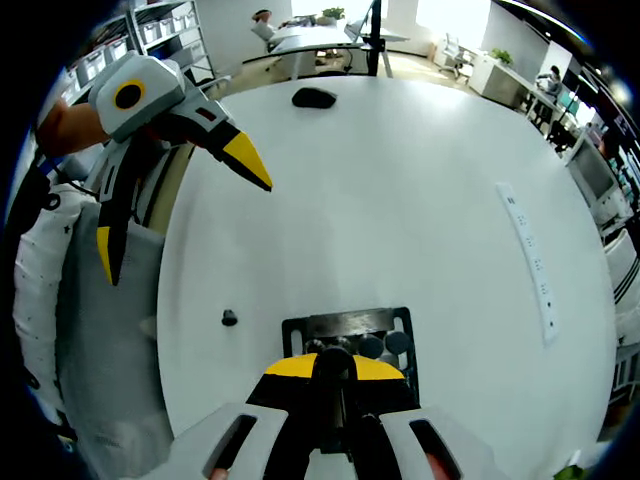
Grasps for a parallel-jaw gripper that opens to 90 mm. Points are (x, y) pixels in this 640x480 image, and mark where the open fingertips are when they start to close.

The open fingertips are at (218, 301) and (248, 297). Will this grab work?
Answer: No

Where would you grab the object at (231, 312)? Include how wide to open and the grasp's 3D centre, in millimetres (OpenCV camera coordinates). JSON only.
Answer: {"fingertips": [[224, 343], [237, 292]], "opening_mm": 62, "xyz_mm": [-113, 71, 216]}

